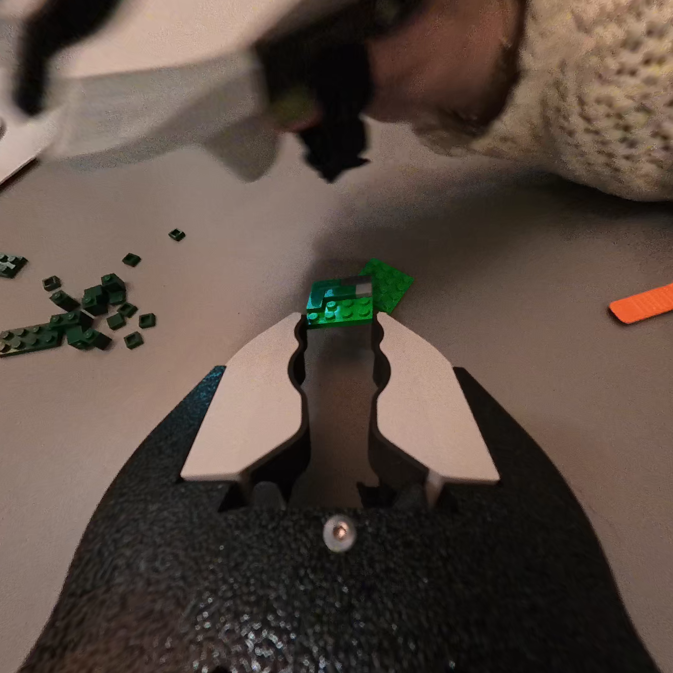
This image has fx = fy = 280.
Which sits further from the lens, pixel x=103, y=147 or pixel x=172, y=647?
Pixel x=103, y=147
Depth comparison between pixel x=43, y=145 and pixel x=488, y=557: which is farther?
Pixel x=43, y=145
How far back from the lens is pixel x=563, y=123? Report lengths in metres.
Around 0.155 meters
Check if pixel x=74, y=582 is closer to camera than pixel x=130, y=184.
Yes
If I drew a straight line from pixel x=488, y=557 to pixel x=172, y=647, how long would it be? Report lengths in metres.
Around 0.048 meters
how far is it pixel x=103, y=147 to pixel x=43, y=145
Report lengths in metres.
Around 0.279 meters
